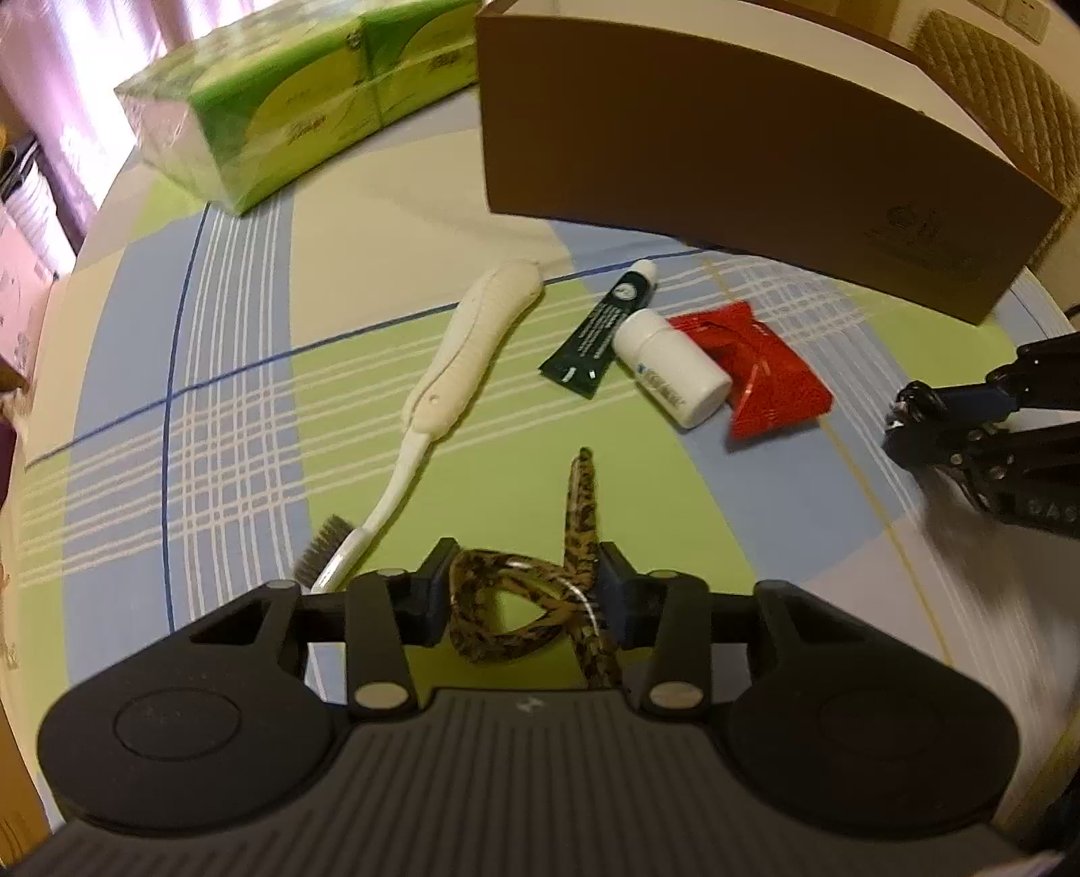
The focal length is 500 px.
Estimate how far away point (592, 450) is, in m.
0.199
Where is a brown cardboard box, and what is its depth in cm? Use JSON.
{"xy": [725, 123], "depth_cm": 19.2}
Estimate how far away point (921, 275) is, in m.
0.229
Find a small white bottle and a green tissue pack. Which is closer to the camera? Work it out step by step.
Small white bottle: pixel (676, 372), depth ≈ 18.9 cm
Green tissue pack: pixel (249, 104), depth ≈ 22.3 cm
Comparison: 18.9 < 22.3
Answer: small white bottle
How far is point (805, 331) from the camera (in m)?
0.233
